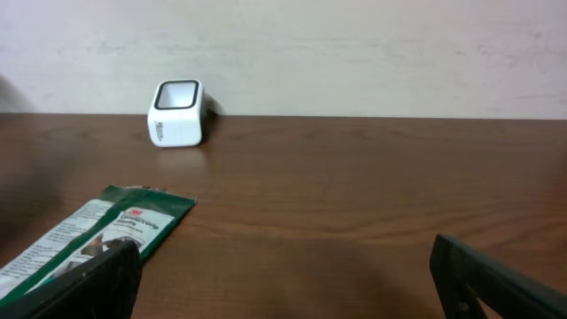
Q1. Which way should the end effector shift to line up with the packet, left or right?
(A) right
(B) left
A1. (B) left

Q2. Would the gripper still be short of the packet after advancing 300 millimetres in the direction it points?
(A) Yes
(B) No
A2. (B) No

